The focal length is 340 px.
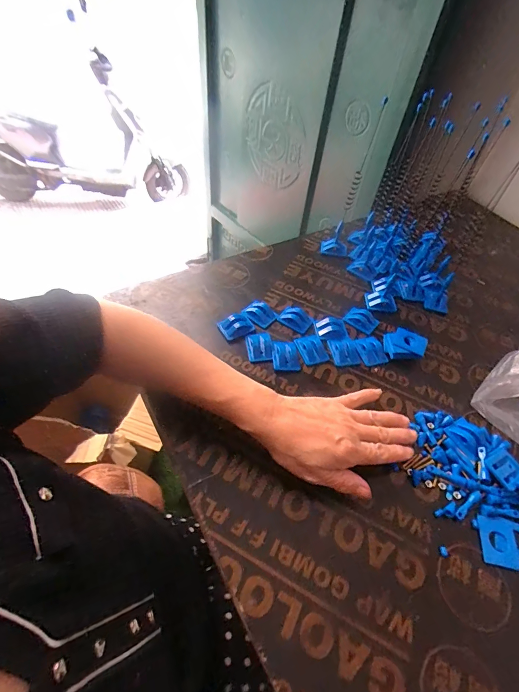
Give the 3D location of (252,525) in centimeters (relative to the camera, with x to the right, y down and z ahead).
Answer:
(-0.7, 17.0, 32.3)

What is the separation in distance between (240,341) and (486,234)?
0.56m

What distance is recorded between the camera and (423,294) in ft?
1.76

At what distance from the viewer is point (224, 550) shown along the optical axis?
1.016 ft

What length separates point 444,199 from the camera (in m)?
0.58

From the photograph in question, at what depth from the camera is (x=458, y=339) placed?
1.617 ft

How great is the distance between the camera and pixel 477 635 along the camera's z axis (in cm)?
28.3

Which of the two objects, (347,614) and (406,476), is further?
(406,476)

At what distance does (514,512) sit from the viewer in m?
0.34

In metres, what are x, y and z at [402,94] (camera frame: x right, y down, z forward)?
(0.271, -0.476, 0.648)

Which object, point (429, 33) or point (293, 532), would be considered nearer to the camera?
point (293, 532)

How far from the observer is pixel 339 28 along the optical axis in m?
0.70

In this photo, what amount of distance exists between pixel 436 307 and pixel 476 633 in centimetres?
39.2

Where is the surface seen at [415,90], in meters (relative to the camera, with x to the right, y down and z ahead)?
(0.295, -0.483, 0.644)

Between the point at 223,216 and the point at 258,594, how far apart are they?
51.44 inches

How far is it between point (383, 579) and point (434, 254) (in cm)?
50.6

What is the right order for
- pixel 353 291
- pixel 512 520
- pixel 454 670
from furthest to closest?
pixel 353 291, pixel 512 520, pixel 454 670

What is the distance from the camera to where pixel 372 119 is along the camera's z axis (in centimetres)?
75.2

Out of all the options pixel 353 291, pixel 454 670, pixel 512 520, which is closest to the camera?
pixel 454 670

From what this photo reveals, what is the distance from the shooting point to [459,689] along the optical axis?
0.26 meters

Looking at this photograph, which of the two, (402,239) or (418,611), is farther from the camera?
(402,239)

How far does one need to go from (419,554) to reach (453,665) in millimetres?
76

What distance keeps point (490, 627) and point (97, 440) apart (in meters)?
0.76
